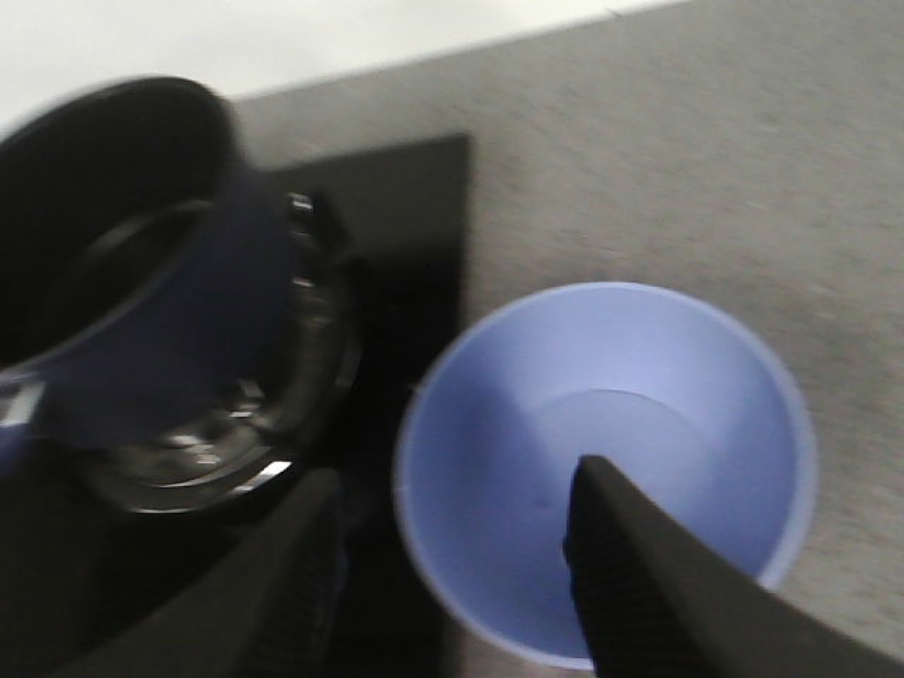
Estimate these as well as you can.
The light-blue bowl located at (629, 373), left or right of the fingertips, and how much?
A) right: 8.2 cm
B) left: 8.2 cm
A)
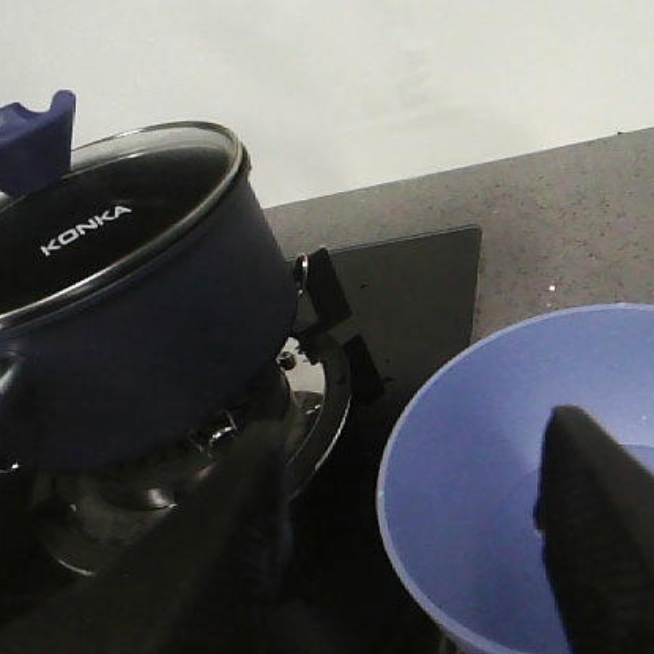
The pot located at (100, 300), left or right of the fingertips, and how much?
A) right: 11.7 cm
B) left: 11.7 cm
B)
